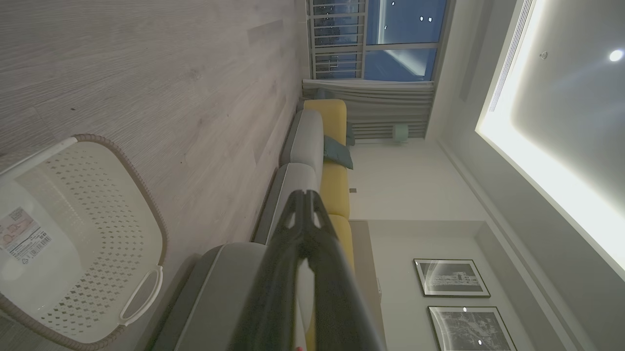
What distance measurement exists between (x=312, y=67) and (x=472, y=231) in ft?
11.129

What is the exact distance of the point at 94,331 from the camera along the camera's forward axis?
356 mm

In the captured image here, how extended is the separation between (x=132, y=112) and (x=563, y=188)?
11.556 ft

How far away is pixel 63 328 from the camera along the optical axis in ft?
1.150

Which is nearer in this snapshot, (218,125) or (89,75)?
(89,75)

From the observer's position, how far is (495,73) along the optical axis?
3.117m

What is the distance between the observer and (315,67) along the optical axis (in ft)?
13.391

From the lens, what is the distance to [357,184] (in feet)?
11.050

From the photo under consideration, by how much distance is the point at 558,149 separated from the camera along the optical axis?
2.485m

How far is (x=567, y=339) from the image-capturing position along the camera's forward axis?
1.764 meters

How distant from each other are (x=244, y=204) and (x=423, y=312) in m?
2.018

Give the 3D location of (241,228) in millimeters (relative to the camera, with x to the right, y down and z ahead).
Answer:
(-374, 332, 1308)

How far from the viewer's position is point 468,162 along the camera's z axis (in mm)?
3610

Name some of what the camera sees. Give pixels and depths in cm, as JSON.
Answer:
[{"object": "basket", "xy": [72, 234], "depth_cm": 43.4}]

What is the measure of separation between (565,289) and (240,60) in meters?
3.360

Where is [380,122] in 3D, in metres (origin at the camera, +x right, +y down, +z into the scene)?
(1.240, -0.818, 4.221)

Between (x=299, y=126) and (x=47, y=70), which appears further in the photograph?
(x=299, y=126)

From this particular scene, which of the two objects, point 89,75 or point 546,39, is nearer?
point 89,75
